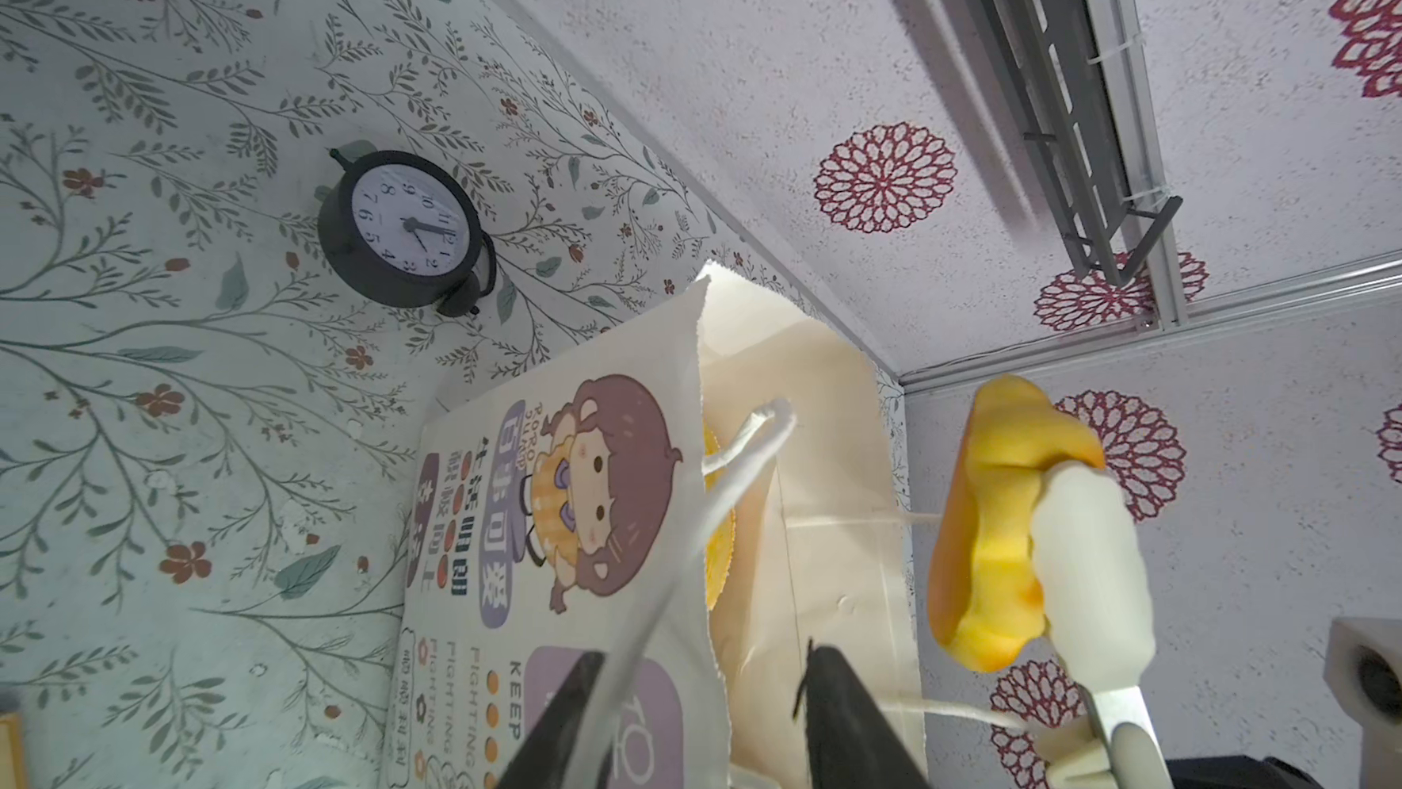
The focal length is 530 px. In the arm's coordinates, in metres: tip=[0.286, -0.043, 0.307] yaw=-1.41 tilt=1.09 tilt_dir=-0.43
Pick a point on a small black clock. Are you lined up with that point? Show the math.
Small black clock: at (406, 230)
Going straight down, the gripper lands at: (302, 622)
Gap right in the image ≈ 0.001 m
Gap up in the image ≈ 0.216 m
Image right, in the arm's axes = (cos(yaw), sin(yaw)) = (cos(-1.41), sin(-1.41)) = (0.160, -0.987)
Image up, in the arm's axes = (-sin(yaw), cos(yaw)) = (0.987, 0.160)
Move = gap right · image right + gap up · image up = 0.001 · (0.160, -0.987) + 0.216 · (0.987, 0.160) = (0.213, 0.034) m
New position = tip + move = (0.286, -0.043) + (0.213, 0.034) = (0.499, -0.009) m
Length of the move = √(0.213² + 0.034²) = 0.216 m
Lined up (within 0.02 m)? 0.216 ≥ 0.02, so no
